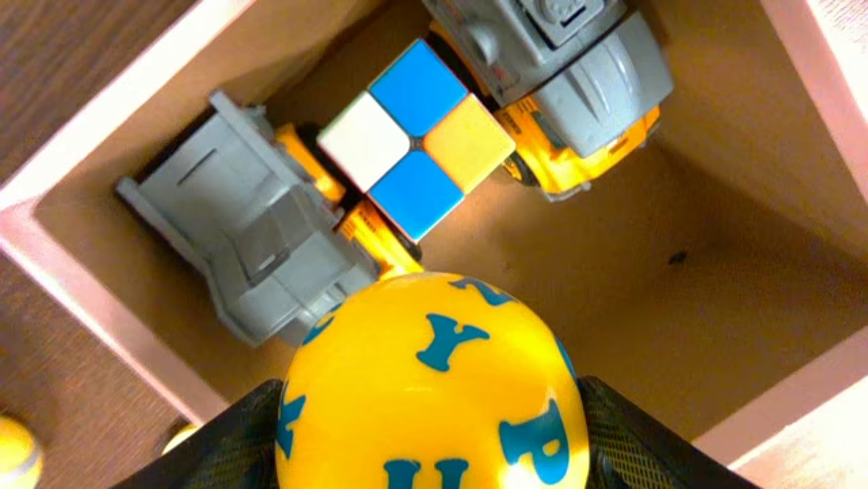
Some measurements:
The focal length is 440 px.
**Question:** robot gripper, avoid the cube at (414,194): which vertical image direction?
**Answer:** down

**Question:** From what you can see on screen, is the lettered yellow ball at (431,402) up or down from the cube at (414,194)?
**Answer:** down

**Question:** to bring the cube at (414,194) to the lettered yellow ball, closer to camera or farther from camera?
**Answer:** closer

